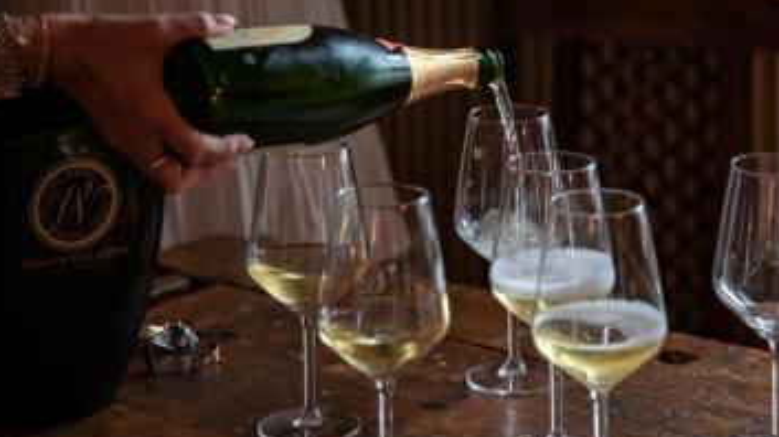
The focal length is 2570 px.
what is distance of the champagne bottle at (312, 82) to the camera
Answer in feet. 6.7 ft
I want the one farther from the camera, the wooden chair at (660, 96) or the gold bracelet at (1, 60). the wooden chair
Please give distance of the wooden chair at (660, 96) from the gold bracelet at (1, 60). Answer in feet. 5.2 ft
